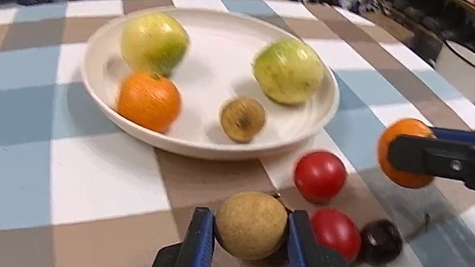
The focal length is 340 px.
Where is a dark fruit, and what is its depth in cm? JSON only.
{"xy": [381, 239], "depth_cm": 16.6}
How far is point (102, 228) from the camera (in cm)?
15.9
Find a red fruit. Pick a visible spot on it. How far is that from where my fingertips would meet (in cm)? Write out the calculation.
Where the fingertips would meet: pixel (249, 218), depth ~ 13.1 cm
Red fruit: pixel (320, 174), depth ~ 19.0 cm
Ahead = object depth - fingertip depth = 19.0 - 13.1 = 5.9 cm
Right of the fingertips ~ 4.0 cm
Down from the fingertips ~ -0.9 cm
Distance = sqrt(ahead**2 + right**2 + down**2) = sqrt(5.9**2 + 4.0**2 + (-0.9)**2) = 7.2 cm
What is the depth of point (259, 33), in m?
0.327
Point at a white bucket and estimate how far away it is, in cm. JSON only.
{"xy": [468, 73], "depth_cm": 102.3}
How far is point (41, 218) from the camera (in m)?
0.153
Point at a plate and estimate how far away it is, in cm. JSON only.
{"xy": [214, 71], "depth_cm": 28.6}
